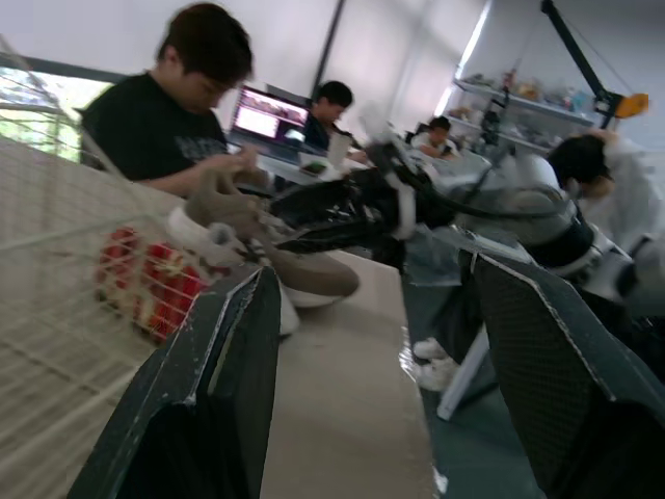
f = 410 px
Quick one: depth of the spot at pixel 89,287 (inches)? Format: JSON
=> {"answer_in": 16}
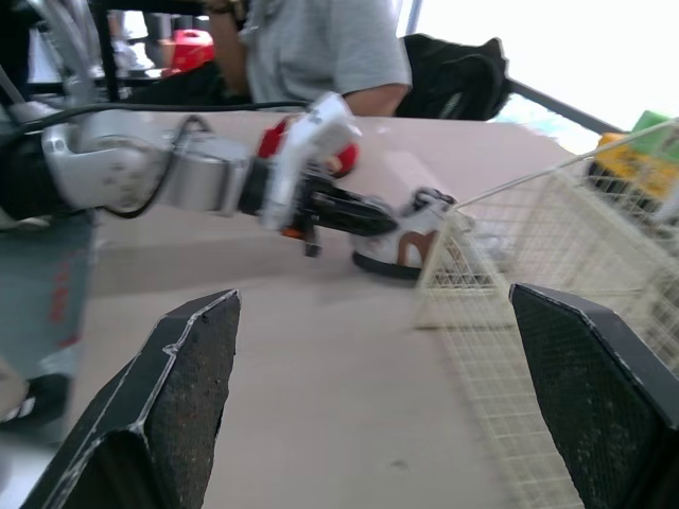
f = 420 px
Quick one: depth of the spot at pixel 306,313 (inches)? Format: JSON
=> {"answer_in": 13}
